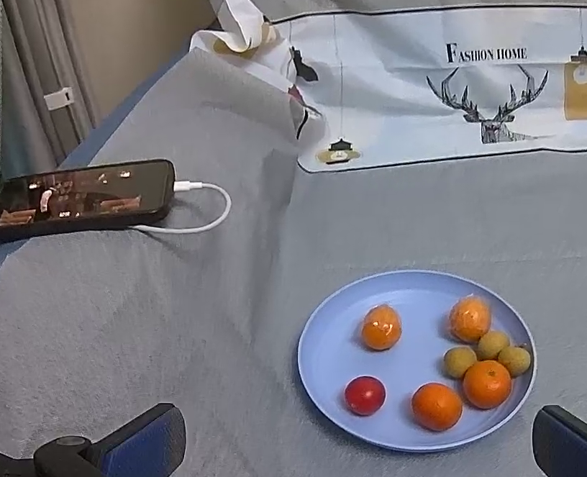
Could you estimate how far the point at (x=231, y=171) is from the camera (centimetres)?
52.3 centimetres.
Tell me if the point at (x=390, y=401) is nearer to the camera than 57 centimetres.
Yes.
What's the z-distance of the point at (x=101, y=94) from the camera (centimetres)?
112.8 centimetres.
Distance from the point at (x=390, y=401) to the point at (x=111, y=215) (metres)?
0.263 metres.
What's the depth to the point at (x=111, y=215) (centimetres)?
38.9 centimetres.
